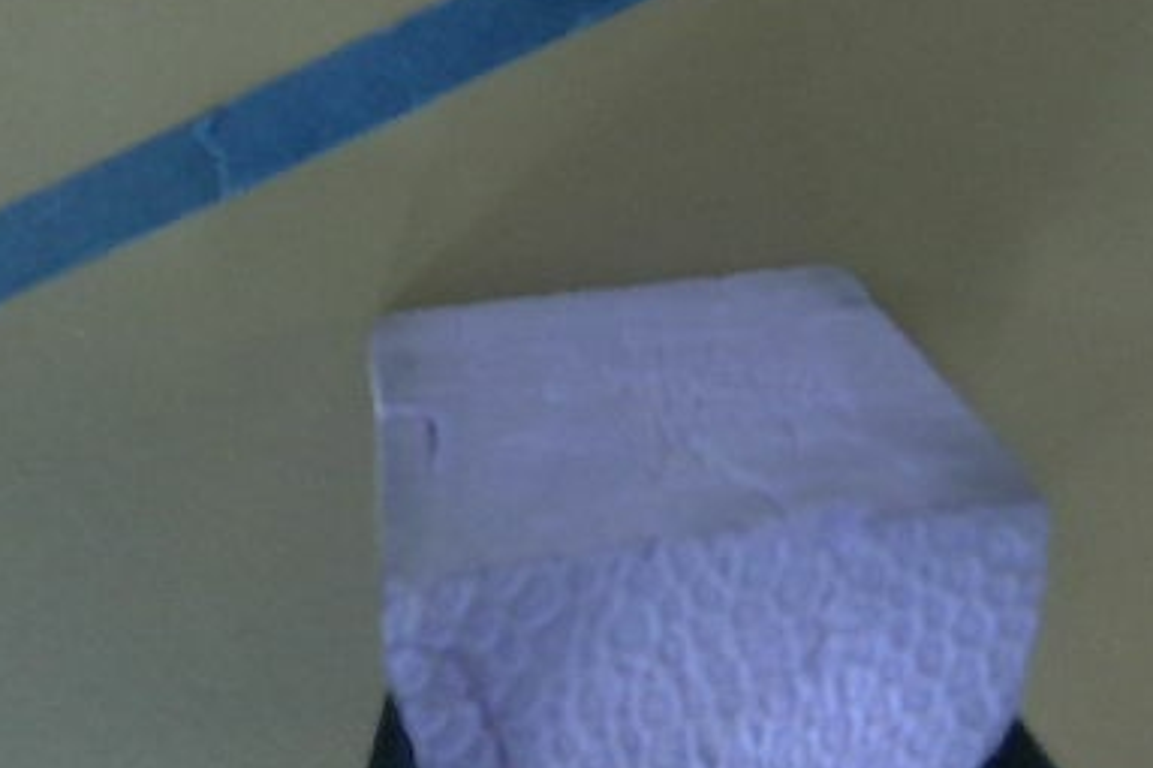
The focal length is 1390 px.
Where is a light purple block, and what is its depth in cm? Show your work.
Location: (717, 558)
Opposite edges: (385, 627), (1038, 599)
Span in pixels = sqrt((1038 - 385)**2 + (627 - 599)**2) = 654 px
Physical span ~ 5.7 cm
Distance from the camera = focal length * physical span / span in pixels = 1390 * 5.7 / 654 = 12.1 cm
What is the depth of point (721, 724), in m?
0.119
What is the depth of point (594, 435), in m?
0.135
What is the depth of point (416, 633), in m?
0.114
